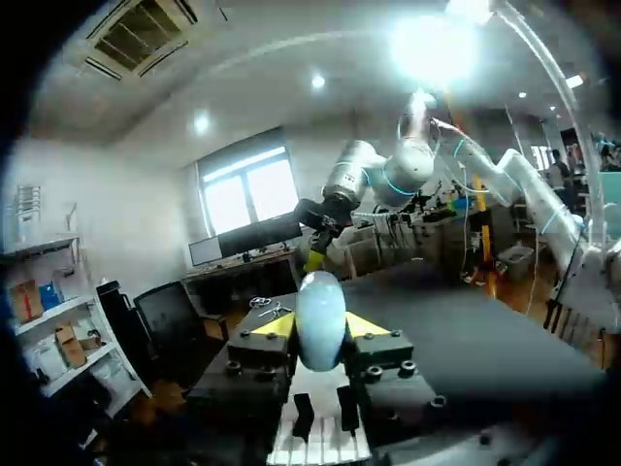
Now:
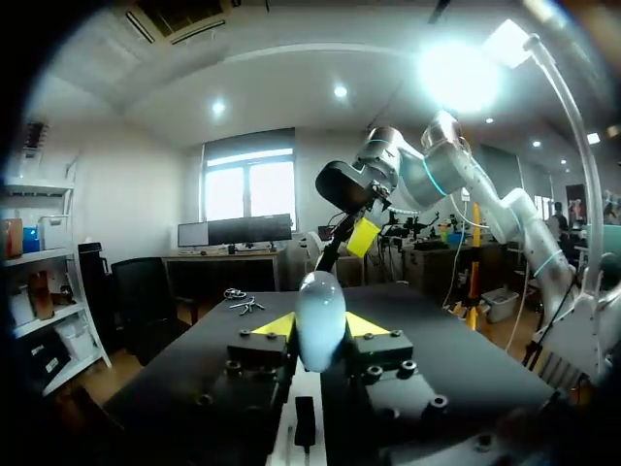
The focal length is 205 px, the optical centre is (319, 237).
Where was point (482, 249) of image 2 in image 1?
[490, 210]
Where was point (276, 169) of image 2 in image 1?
[272, 169]
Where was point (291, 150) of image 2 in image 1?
[283, 149]
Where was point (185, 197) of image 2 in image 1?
[190, 216]
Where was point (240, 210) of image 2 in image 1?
[246, 217]
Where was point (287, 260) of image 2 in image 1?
[302, 257]
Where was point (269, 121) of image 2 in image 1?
[255, 125]
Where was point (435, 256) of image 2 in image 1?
[445, 226]
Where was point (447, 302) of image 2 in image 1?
[464, 268]
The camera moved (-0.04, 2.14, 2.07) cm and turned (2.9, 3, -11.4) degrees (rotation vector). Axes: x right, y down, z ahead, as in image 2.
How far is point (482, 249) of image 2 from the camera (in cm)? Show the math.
Same point in image 1: (490, 210)
Lens distortion: too large to triangulate
Estimated depth ≈ 144.9 cm
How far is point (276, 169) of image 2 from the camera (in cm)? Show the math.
Same point in image 1: (272, 169)
Lens distortion: small
With the camera's turn undone = (272, 169) rotated by (-2.9, -3, 11.4) degrees = (275, 171)
Parallax in y = 171 - 169 = 2 px, too small to triangulate
Estimated depth ≈ 290.0 cm
